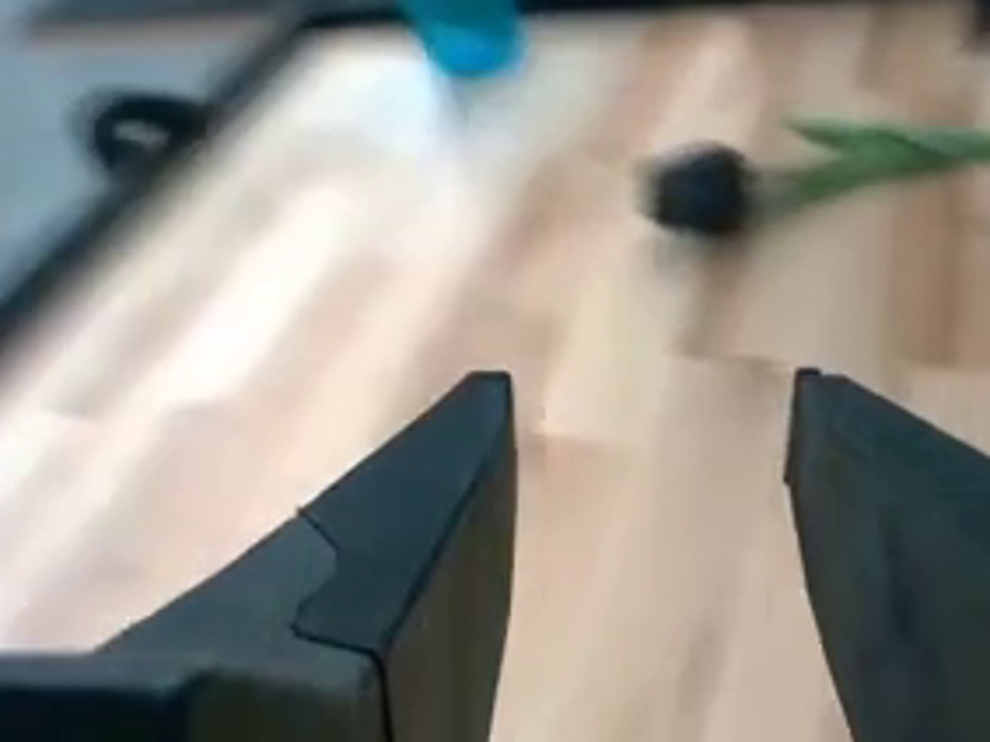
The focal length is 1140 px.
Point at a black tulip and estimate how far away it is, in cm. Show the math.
Position in the image: (701, 190)
Opposite edges: (648, 192), (757, 192)
Size in pixels = 757 − 648 = 109 px
Physical size ≈ 4.4 cm
Distance from the camera = focal length × physical size ÷ size in pixels = 1140 × 4.4 ÷ 109 = 46.0 cm
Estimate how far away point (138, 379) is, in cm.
49.0
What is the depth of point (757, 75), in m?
0.585
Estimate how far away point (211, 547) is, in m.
0.399
